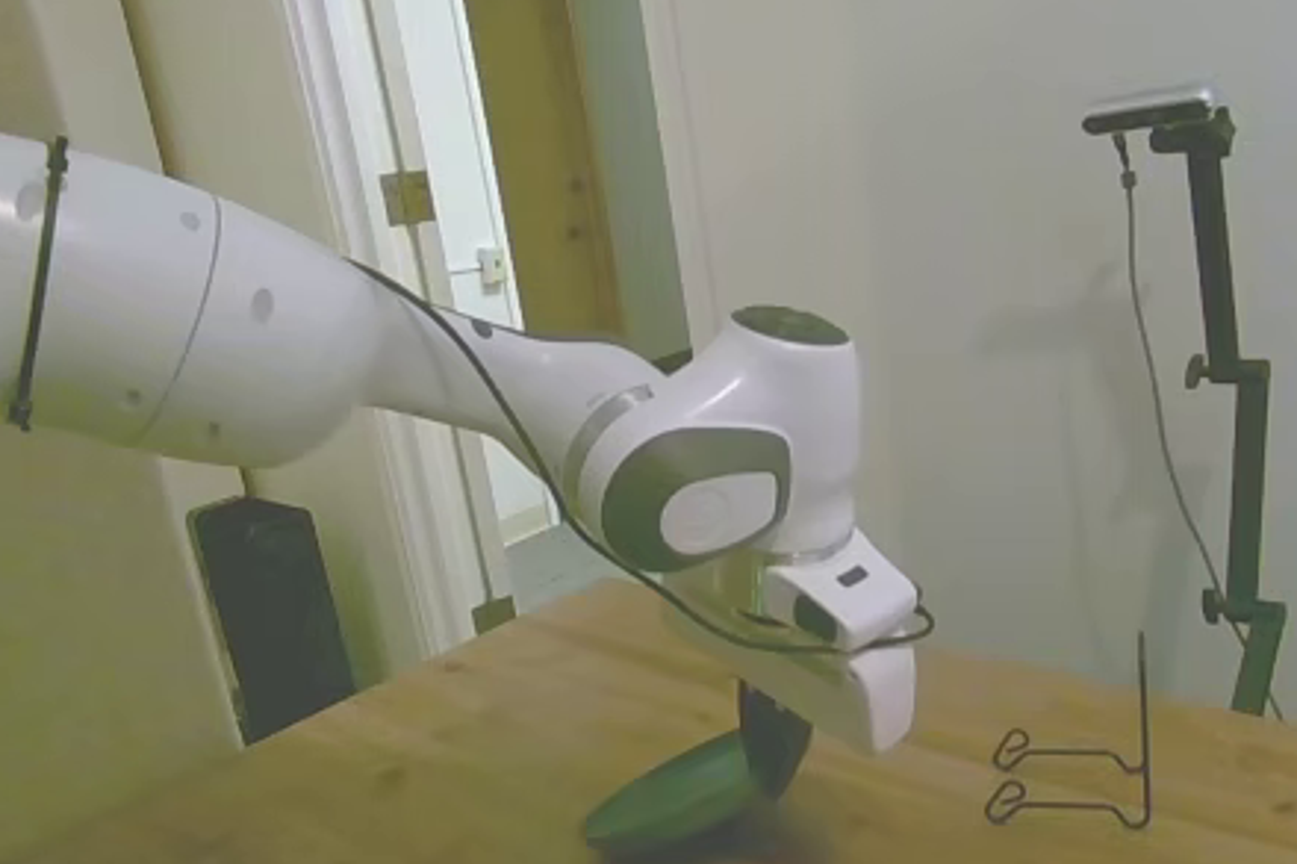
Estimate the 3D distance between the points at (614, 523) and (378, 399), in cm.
14.0
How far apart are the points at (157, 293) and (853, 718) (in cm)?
44.1
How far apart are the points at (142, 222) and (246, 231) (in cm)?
3.8
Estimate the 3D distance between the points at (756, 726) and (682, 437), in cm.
27.1
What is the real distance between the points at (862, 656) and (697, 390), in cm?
18.4
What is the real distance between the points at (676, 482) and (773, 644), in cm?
18.2
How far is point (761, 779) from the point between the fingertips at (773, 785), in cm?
1.4
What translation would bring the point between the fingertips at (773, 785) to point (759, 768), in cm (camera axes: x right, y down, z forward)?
-1.0, -1.6, -1.3
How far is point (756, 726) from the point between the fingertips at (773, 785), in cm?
5.5
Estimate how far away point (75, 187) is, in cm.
41.8
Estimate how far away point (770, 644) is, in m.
0.730
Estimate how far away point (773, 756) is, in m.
0.777
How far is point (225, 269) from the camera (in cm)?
44.2
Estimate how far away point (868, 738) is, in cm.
68.7
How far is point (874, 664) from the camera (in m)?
0.670
